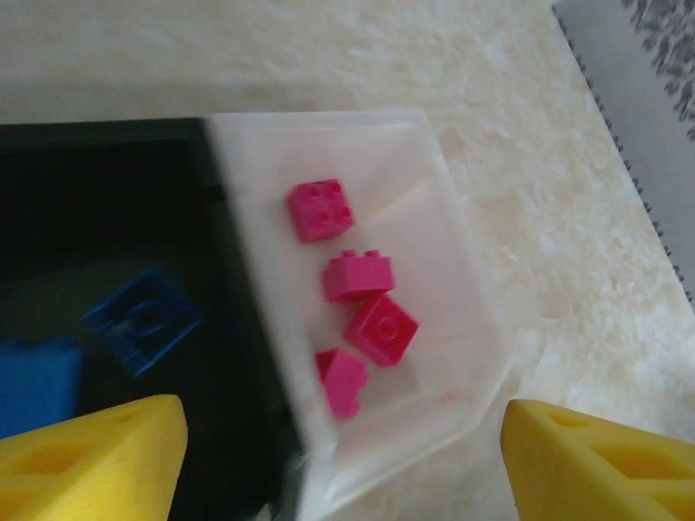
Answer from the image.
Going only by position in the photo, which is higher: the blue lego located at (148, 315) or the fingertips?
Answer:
The blue lego located at (148, 315).
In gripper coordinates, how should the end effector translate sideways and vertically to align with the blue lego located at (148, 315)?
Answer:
Left: 9.0 cm, down: 3.6 cm.
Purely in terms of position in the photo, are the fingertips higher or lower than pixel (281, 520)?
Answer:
Higher.
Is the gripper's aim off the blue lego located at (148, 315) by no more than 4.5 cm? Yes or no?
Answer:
No.
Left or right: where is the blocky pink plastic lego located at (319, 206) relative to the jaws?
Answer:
Left.
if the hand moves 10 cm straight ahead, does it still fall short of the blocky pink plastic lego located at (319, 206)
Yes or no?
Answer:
Yes.
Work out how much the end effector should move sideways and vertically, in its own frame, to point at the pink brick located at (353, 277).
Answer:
Right: 0.5 cm, down: 3.9 cm.
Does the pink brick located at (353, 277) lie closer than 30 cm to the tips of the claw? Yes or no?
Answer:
Yes.
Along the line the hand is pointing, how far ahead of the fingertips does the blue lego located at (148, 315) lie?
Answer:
Roughly 9.7 cm.
